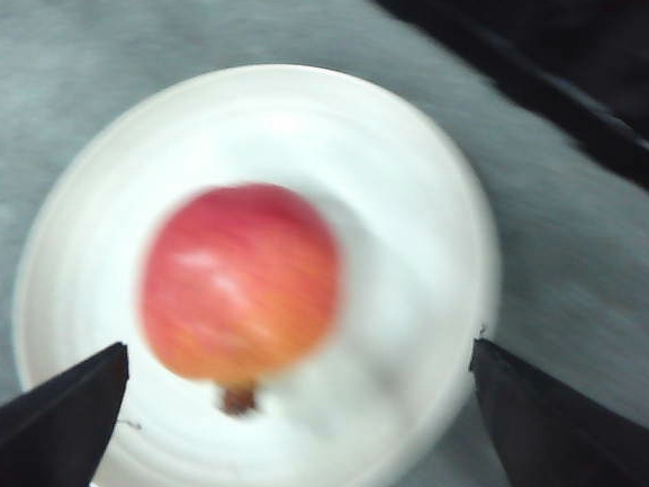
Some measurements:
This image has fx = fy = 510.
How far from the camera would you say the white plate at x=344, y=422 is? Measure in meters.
0.210 m
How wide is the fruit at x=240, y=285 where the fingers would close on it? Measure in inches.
3.3 in
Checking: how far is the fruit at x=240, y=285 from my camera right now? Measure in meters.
0.177 m
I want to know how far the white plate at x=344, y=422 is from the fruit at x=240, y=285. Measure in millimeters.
79 mm
